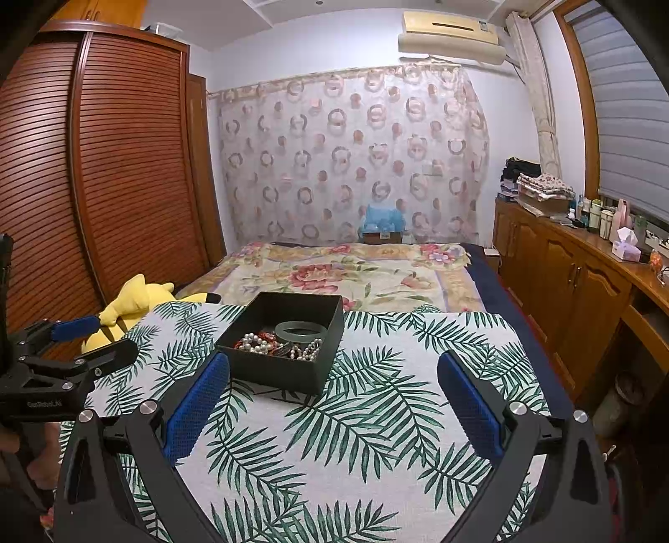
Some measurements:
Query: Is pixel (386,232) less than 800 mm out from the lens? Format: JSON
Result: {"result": false}
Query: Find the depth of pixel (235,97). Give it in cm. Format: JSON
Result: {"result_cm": 177.2}
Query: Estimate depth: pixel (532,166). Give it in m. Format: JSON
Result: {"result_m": 1.367}
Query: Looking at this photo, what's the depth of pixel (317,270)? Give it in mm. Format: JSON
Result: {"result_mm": 1286}
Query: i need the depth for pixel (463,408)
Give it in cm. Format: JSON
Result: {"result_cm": 8.2}
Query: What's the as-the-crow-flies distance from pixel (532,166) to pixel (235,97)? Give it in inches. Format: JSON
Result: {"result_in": 100.6}
